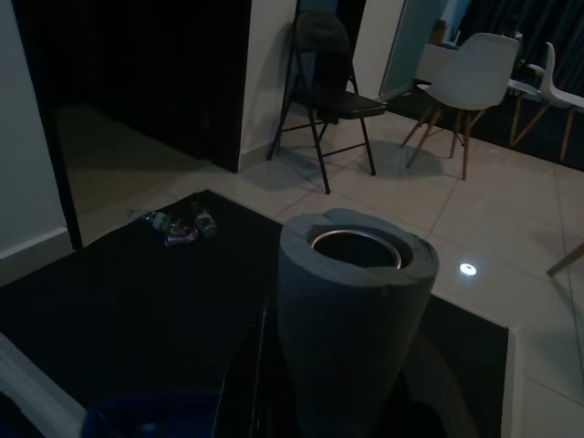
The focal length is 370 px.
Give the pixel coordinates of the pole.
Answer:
[357,273]

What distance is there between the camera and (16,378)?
919 mm

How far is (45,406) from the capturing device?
0.881m

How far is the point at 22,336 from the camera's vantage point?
1.009 m

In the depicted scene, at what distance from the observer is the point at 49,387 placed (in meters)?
0.915

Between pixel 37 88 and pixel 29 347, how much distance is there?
691 millimetres

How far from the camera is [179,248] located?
4.650 feet

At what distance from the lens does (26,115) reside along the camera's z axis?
1000 millimetres

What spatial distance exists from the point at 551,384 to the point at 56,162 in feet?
5.483

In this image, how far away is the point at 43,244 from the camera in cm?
119.4

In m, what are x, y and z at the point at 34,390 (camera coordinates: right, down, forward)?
(-0.628, 0.426, 0.902)

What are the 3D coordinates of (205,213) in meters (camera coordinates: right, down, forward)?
(-0.380, -0.009, 1.632)

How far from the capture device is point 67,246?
4.226 ft
